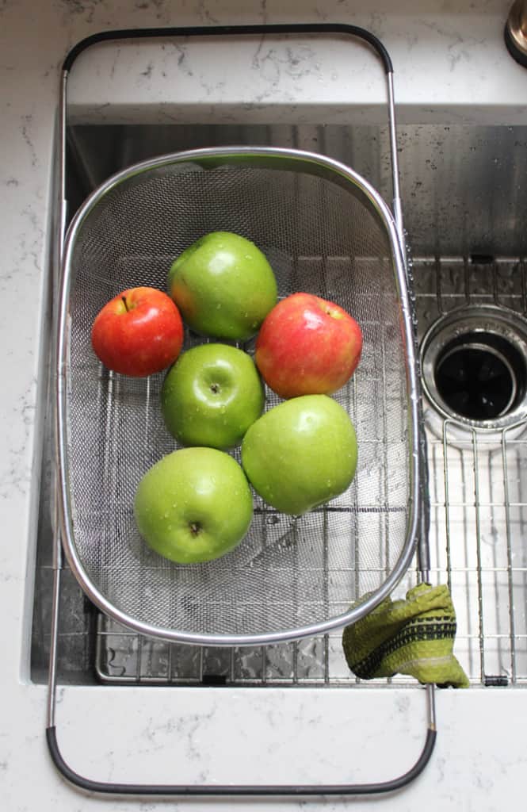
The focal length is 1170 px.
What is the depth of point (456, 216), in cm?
101.5
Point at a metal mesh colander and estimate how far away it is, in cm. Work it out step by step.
Pixel: (135, 436)
Opposite edges: (236, 152), (240, 643)
Span in pixels = √((240 - 236)² + (643 - 152)²) = 491 px
True span ≈ 36.9 cm
Distance = focal length · true span / span in pixels = 1170 · 36.9 / 491 = 87.9 cm
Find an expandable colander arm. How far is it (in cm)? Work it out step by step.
Pixel: (58, 540)
Opposite edges: (228, 28), (228, 790)
Span in pixels = 790 - 28 = 762 px
True span ≈ 50.6 cm
Distance = focal length · true span / span in pixels = 1170 · 50.6 / 762 = 77.7 cm
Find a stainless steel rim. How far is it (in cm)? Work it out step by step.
Pixel: (414, 391)
Opposite edges: (234, 642), (259, 151)
Span in pixels = √((259 - 234)² + (642 - 151)²) = 492 px
True span ≈ 34.0 cm
Distance = focal length · true span / span in pixels = 1170 · 34.0 / 492 = 80.9 cm
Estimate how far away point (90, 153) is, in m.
0.932
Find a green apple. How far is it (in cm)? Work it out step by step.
Pixel: (300, 453)
Opposite edges: (261, 497), (341, 407)
Span in pixels = √((341 - 261)² + (497 - 407)²) = 120 px
True span ≈ 8.4 cm
Distance = focal length · true span / span in pixels = 1170 · 8.4 / 120 = 81.9 cm
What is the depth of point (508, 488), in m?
1.015
